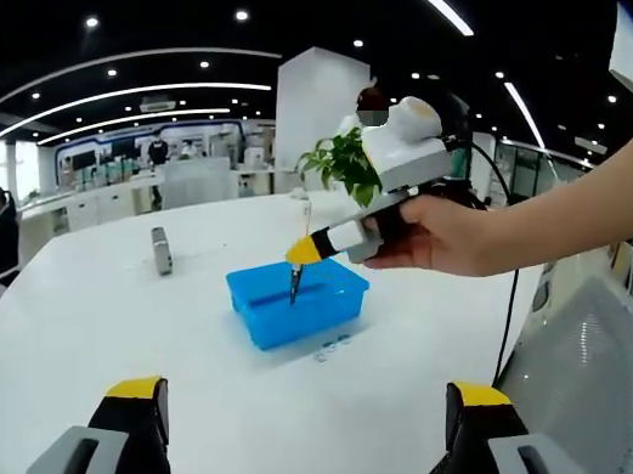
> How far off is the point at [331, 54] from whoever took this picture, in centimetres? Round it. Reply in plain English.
The depth of the point at [331, 54] is 269 cm.
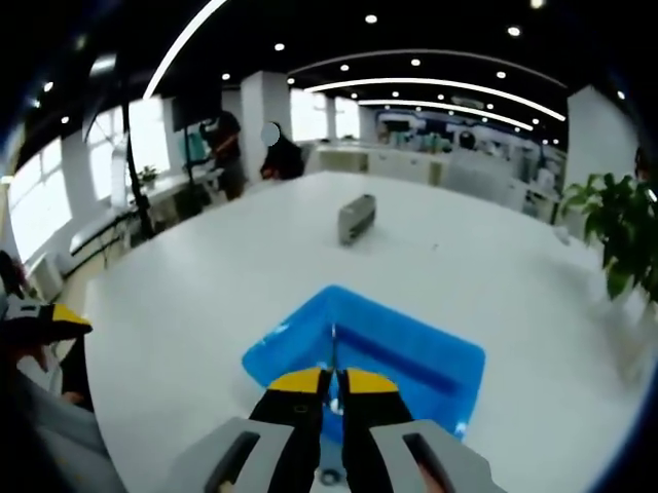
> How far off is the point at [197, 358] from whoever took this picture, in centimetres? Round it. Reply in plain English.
The depth of the point at [197, 358] is 20 cm.
